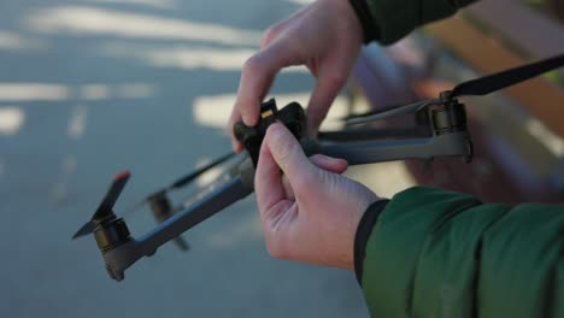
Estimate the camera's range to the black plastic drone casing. Roughly 70.9 cm.
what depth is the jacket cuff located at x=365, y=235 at About 57.5 cm from the camera.
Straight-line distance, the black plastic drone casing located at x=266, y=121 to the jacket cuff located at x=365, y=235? About 18.1 cm apart.
